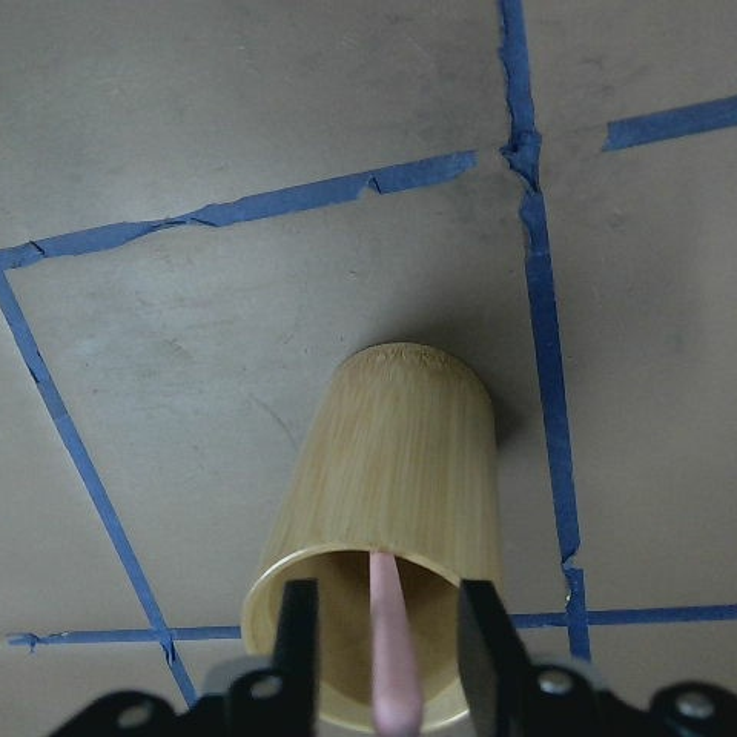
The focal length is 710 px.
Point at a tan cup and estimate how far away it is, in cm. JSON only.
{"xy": [395, 476], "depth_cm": 22.2}
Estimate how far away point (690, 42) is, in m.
0.24
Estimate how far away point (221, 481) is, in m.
0.36
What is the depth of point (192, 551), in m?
0.39
